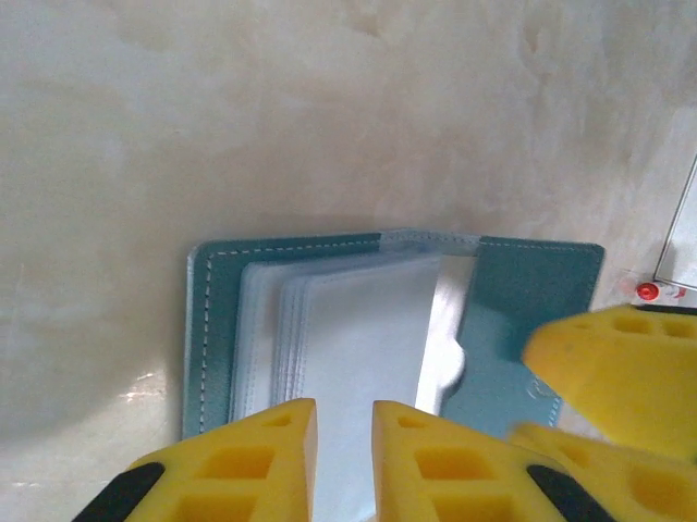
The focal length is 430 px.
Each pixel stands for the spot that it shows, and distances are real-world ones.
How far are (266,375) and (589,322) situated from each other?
3.99 inches

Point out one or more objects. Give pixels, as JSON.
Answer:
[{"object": "card holder", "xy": [523, 294]}]

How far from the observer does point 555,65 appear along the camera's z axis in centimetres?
17.8

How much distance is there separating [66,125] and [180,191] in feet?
0.08

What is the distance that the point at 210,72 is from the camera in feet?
0.29

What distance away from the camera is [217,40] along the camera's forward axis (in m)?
0.09

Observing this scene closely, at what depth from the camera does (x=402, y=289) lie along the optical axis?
125mm

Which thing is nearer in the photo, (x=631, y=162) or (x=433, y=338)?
(x=433, y=338)

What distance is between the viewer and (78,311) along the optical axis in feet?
0.27

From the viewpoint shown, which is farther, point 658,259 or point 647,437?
point 658,259

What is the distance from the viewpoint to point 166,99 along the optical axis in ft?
0.27

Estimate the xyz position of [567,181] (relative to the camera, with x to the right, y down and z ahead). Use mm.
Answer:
(116, -43, 218)

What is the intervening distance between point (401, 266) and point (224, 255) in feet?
0.17

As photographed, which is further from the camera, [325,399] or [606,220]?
[606,220]

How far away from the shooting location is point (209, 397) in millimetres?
104

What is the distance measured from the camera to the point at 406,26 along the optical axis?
4.66 inches

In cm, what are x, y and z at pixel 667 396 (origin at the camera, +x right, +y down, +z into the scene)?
(9.5, 3.9, 12.4)
